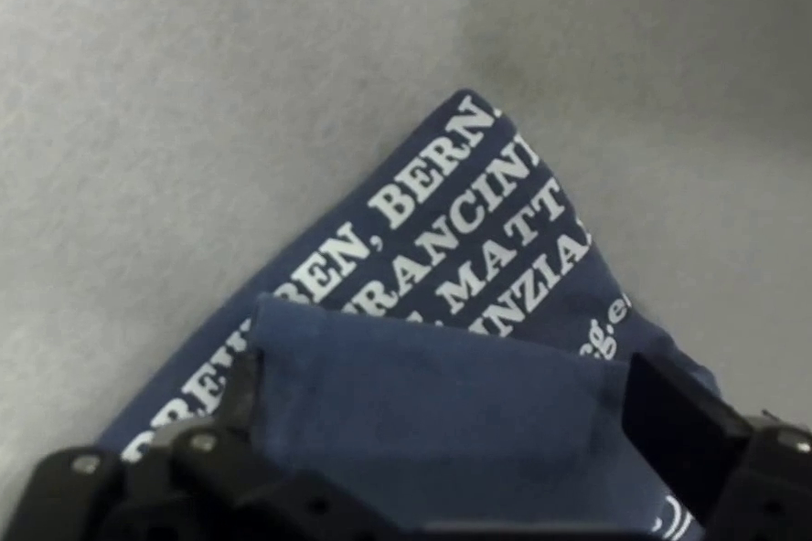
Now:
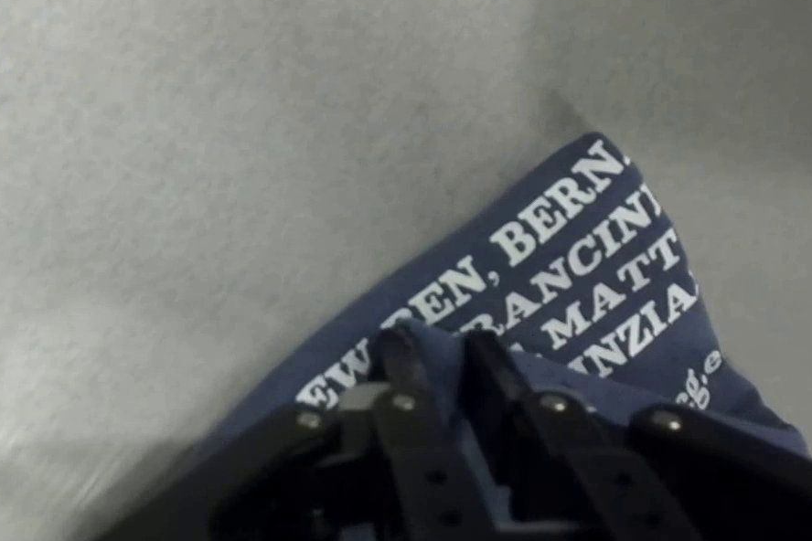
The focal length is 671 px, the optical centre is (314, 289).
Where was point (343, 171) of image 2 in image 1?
[288, 146]
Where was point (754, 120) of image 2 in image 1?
[694, 93]
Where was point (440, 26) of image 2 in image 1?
[379, 2]
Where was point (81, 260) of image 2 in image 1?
[26, 238]
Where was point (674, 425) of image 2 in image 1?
on the gripper
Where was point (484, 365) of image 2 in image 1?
moved
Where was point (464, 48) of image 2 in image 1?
[404, 24]
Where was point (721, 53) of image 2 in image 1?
[658, 27]
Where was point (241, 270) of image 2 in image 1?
[189, 247]
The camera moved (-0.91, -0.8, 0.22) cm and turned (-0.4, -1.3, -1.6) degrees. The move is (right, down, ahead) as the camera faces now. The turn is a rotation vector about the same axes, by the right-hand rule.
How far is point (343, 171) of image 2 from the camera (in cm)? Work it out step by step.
Same point in image 1: (288, 146)
Lens distortion: small
Corrected for the turn = (288, 146) rotated by (0.4, 1.3, 1.6) degrees = (307, 141)
Shift in x = 307 - 343 = -36 px
Pixels from centre = 307 - 314 = -7 px
Depth = (focal length * move right - pixels from centre * move ahead) / shift = (671 * (-0.91) - (-7) * 0.22) / (-36) = (-610.61 - (-1.54)) / (-36) = -609.07 / (-36) = 16.9 cm
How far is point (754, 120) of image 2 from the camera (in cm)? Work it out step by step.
Same point in image 1: (694, 93)
Lens distortion: small
Corrected for the turn = (694, 93) rotated by (0.4, 1.3, 1.6) degrees = (721, 96)
Shift in x = 721 - 754 = -33 px
Pixels from centre = 721 - 314 = 407 px
Depth = (focal length * move right - pixels from centre * move ahead) / shift = (671 * (-0.91) - 407 * 0.22) / (-33) = (-610.61 - 89.54) / (-33) = -700.15 / (-33) = 21.2 cm
